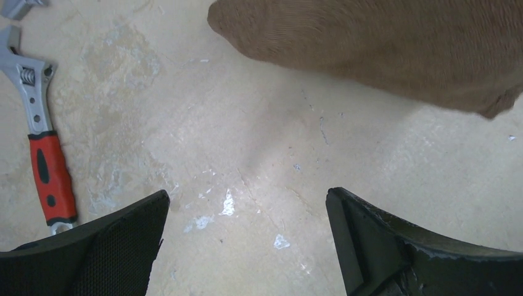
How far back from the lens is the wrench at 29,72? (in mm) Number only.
290

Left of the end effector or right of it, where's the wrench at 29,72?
left

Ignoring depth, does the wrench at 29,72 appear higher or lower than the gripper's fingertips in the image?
higher

